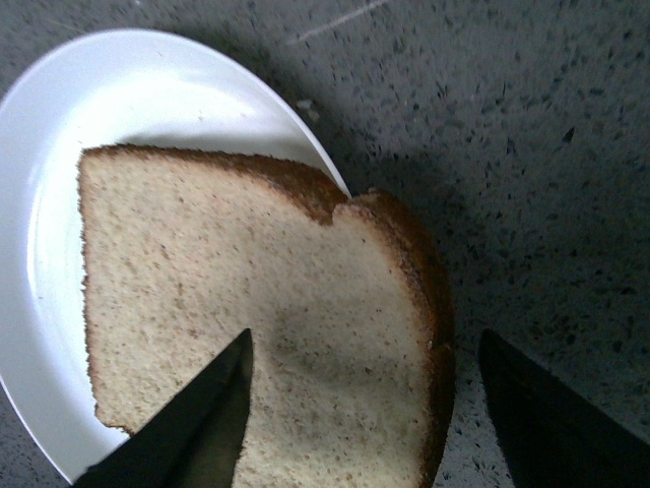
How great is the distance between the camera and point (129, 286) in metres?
0.138

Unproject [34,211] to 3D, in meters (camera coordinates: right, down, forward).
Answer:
(-0.127, -0.016, 0.175)

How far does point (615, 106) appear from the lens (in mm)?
93

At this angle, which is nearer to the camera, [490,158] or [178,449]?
[178,449]

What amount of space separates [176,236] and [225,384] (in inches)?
2.35

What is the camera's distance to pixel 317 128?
0.122 m

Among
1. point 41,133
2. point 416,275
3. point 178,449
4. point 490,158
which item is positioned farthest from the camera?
point 41,133

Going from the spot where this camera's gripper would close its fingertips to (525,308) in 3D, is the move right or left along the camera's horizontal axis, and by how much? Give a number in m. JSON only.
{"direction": "right", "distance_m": 0.046}

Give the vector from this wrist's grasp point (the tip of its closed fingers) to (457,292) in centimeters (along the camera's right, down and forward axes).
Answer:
(3.0, -1.0, 1.4)

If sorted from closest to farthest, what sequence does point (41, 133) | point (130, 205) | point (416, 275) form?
point (416, 275), point (130, 205), point (41, 133)

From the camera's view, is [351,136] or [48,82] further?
[48,82]

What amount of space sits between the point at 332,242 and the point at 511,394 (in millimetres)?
50

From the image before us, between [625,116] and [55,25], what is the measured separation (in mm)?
193

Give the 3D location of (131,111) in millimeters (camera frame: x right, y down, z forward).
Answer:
(-70, -50, 144)

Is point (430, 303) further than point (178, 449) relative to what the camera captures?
Yes

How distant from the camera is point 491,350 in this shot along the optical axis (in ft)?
0.312

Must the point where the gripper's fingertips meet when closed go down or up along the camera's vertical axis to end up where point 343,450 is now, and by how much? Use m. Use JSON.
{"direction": "down", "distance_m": 0.029}

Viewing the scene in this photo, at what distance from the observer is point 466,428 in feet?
0.393

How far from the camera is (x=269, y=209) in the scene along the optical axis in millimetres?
100

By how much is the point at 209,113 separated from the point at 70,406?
150mm

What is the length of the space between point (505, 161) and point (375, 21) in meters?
0.052

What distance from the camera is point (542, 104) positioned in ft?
0.324

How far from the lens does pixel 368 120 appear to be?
11.6 centimetres

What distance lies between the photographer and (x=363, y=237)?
87mm

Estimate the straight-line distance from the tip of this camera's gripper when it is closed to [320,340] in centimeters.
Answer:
0.9

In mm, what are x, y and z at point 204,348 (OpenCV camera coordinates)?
(-37, 31, 125)

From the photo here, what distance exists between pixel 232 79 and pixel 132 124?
0.053 metres
